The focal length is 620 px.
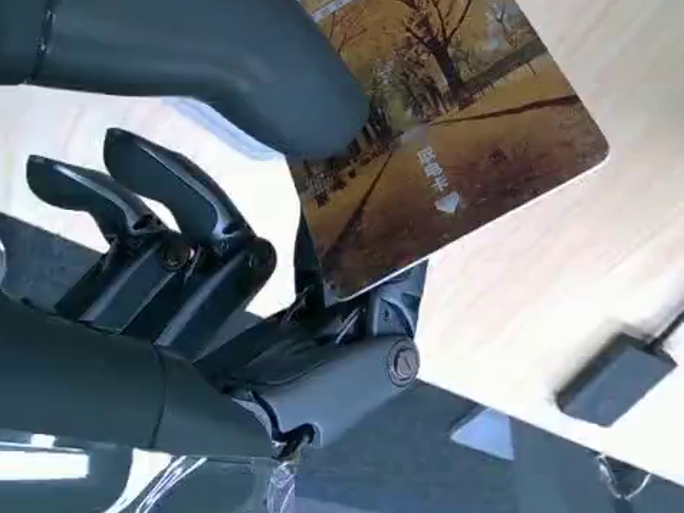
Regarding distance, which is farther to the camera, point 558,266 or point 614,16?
point 558,266

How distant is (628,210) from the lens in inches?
13.72

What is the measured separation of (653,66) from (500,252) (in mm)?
123

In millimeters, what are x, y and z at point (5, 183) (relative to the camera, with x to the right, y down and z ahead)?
(-147, -32, 273)

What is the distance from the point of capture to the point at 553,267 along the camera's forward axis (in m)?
0.367

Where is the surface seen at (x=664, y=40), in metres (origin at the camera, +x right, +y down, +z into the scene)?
(0.154, -0.103, 0.286)

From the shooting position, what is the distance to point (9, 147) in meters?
0.262

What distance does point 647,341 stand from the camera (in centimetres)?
42.1

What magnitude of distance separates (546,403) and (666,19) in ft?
0.893

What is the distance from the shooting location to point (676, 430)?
0.490 m

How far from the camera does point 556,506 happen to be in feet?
4.465

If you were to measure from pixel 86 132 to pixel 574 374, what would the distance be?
1.130 feet

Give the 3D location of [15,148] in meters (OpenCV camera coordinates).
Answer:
(-0.138, -0.046, 0.264)

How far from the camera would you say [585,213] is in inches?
13.58

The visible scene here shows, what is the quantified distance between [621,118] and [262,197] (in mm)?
185

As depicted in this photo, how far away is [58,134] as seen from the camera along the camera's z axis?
26.3 cm

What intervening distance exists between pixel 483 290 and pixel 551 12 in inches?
6.48

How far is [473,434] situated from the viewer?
1.565 metres

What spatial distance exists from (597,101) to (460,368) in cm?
19.2
